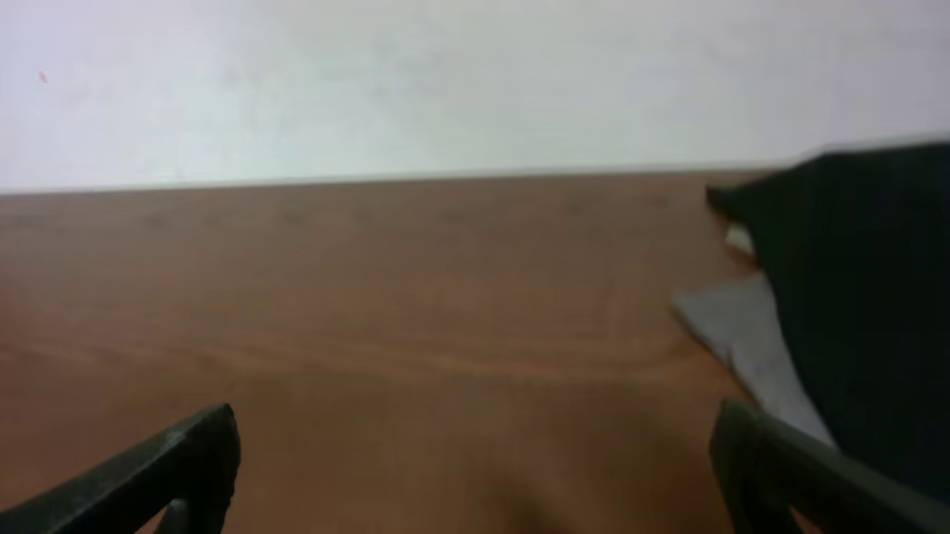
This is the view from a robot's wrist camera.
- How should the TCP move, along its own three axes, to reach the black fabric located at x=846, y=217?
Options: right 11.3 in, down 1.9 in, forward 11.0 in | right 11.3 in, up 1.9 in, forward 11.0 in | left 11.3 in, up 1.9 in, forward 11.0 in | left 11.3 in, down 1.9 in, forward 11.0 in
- right 11.3 in, down 1.9 in, forward 11.0 in
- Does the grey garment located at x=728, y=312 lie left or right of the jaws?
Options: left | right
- right
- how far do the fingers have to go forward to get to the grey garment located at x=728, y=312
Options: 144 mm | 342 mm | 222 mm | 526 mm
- 222 mm
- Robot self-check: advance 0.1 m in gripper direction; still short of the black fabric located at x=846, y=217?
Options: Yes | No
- Yes
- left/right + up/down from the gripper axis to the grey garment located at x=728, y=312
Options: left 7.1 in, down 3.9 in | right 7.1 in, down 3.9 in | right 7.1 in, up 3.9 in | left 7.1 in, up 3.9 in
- right 7.1 in, down 3.9 in
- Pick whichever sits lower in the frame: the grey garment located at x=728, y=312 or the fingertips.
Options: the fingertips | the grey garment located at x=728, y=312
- the fingertips
